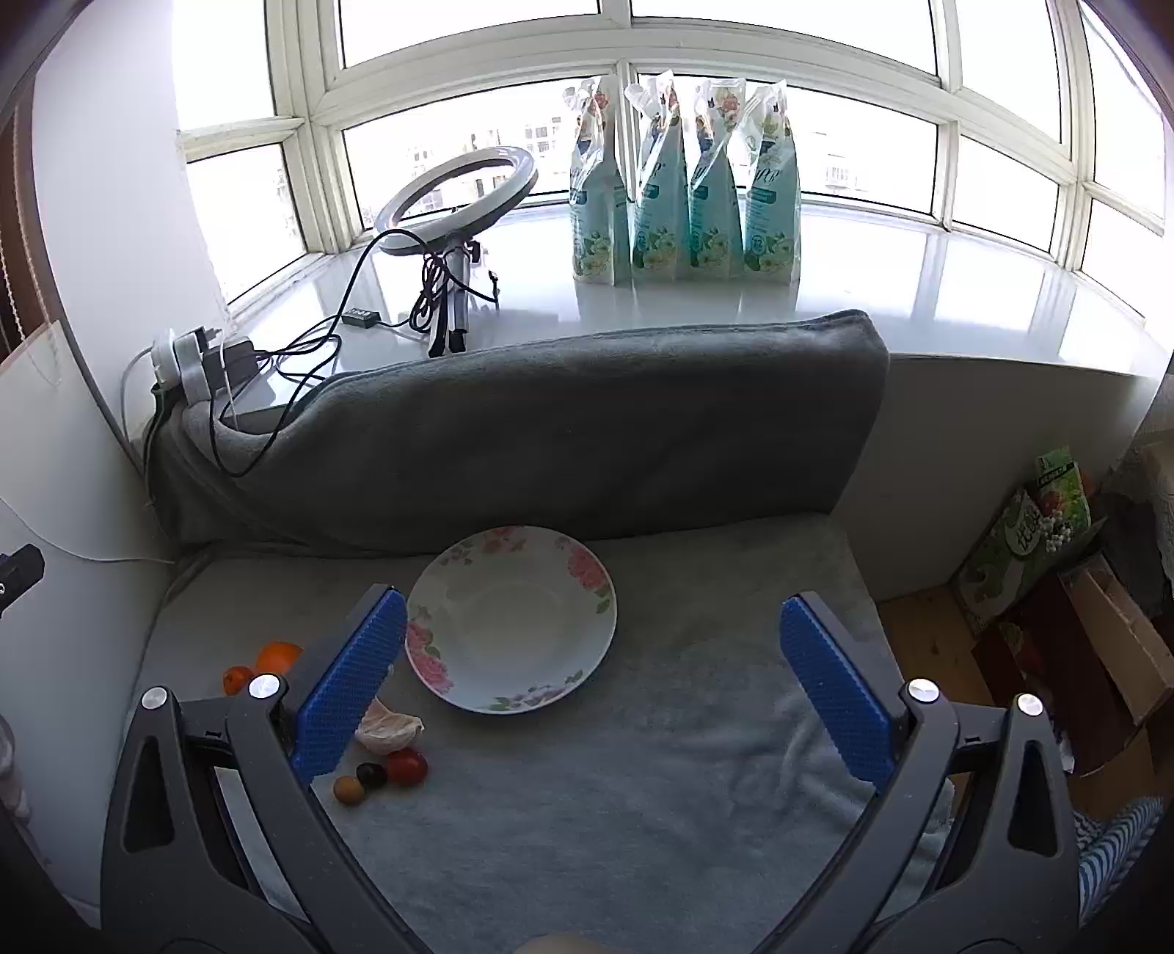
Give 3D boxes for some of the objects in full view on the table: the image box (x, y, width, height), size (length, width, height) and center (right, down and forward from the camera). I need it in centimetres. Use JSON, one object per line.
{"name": "red cherry tomato", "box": [386, 747, 43, 40], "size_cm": [3.4, 2.5, 2.0], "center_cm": [-13.4, 22.1, 26.8]}
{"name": "white floral plate", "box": [406, 526, 210, 189], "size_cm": [17.3, 16.7, 2.5], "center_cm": [-6.4, 11.9, 36.3]}

